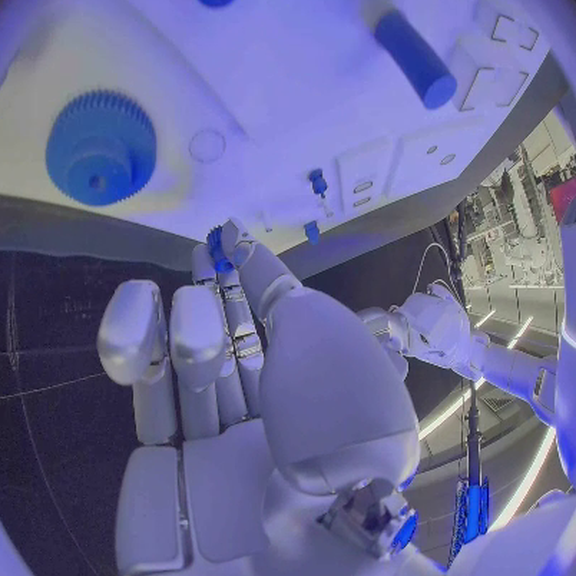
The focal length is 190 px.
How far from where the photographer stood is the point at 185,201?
0.455 ft

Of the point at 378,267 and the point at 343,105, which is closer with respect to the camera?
the point at 343,105

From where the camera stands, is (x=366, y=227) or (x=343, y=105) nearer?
(x=343, y=105)

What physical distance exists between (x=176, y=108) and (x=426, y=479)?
3.74 m

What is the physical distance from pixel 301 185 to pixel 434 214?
19.12 inches

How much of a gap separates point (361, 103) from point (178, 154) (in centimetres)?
12.0

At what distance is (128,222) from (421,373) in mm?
1526

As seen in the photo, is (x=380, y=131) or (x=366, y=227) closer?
(x=380, y=131)

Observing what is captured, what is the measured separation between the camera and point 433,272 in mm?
674

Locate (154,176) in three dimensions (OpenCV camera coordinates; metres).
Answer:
(-0.087, -0.060, 0.102)

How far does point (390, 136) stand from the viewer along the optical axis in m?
0.14

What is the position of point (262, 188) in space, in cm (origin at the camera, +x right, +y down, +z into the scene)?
(-2.2, -7.2, 16.5)

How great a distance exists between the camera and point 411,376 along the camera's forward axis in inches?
42.85

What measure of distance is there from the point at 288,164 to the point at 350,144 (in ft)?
0.18

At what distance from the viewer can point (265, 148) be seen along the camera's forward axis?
0.12m

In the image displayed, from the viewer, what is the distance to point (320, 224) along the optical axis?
0.29 meters

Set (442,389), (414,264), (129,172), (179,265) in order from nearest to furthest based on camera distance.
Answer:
1. (129,172)
2. (179,265)
3. (414,264)
4. (442,389)

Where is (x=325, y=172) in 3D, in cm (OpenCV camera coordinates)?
(3.6, -8.9, 17.3)

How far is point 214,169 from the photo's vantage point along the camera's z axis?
0.12 metres

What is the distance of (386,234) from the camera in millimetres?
497

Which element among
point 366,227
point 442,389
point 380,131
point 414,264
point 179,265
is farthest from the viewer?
point 442,389

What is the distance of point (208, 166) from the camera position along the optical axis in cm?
11.8

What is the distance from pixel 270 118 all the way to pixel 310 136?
0.04 meters
